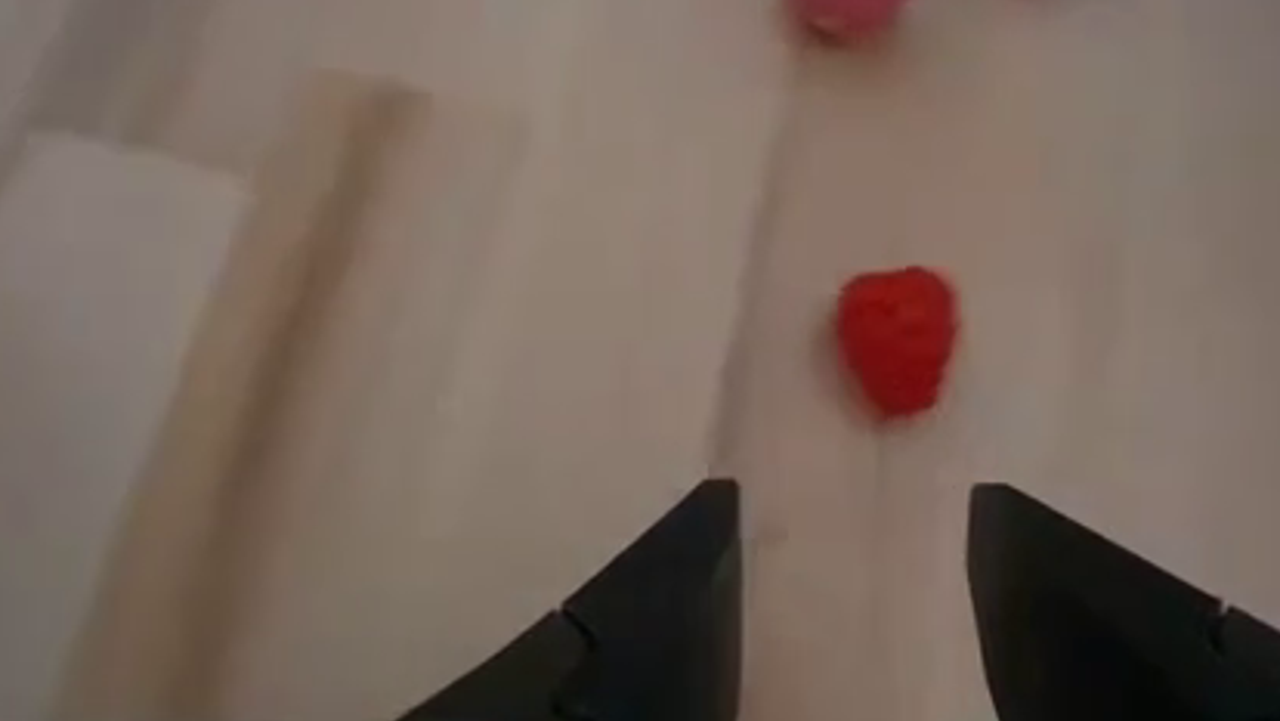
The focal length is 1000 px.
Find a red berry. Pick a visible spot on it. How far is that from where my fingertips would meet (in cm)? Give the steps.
Where the fingertips would meet: pixel (857, 538), depth ≈ 11.0 cm
Red berry: pixel (898, 304), depth ≈ 18.0 cm
Forward = object depth - fingertip depth = 18.0 - 11.0 = 7.0 cm
Right of the fingertips ≈ 1.4 cm
Down from the fingertips ≈ -2.9 cm
Straight-line distance = √(forward² + right² + down²) = √(7.0² + 1.4² + (-2.9)²) = 7.7 cm
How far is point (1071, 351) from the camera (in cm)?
20.1
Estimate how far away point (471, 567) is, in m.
0.170
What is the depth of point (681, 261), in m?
0.194
